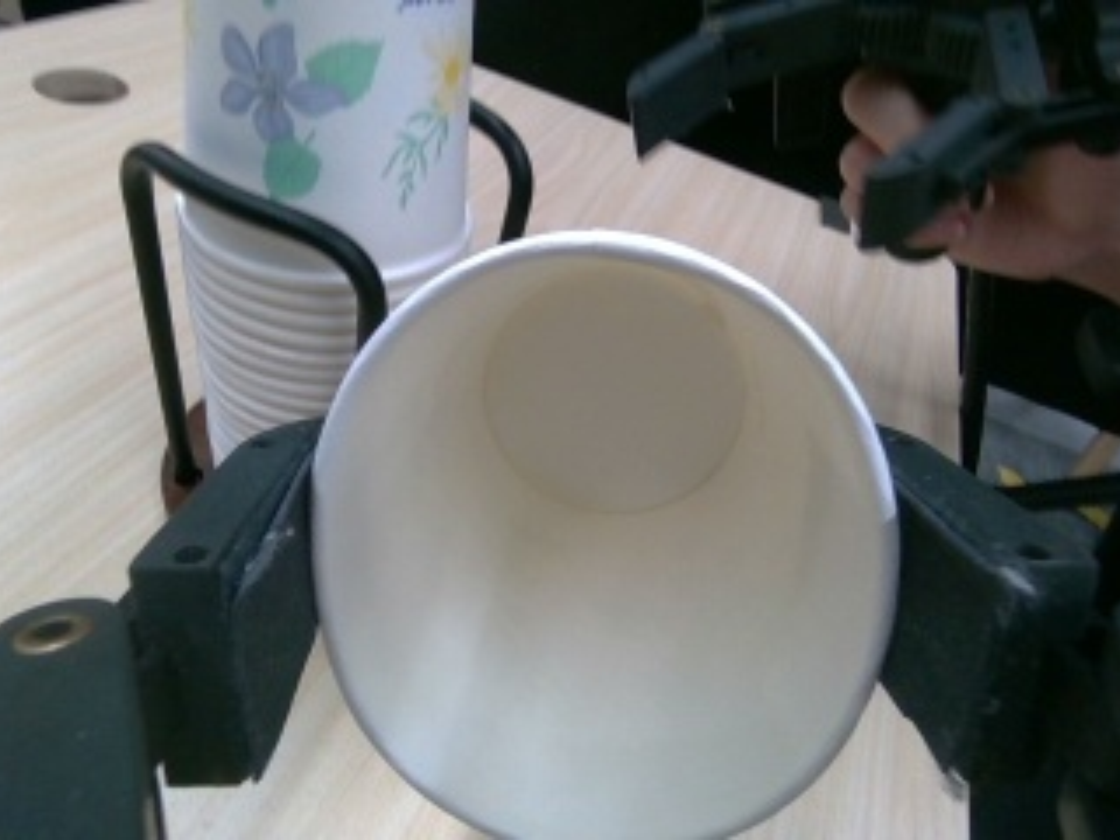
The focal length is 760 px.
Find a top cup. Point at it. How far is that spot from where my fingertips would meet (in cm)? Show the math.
Where the fingertips would meet: at (565, 470), depth ≈ 11.4 cm
Top cup: at (327, 78), depth ≈ 14.4 cm
Ahead = object depth − fingertip depth = 14.4 − 11.4 = 3.0 cm
Right of the fingertips ≈ -4.3 cm
Down from the fingertips ≈ -7.2 cm
Straight-line distance = √(ahead² + right² + down²) = √(3.0² + (-4.3)² + (-7.2)²) = 8.9 cm
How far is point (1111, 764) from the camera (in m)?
0.056
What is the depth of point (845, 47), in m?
0.239
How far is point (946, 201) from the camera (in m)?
0.184
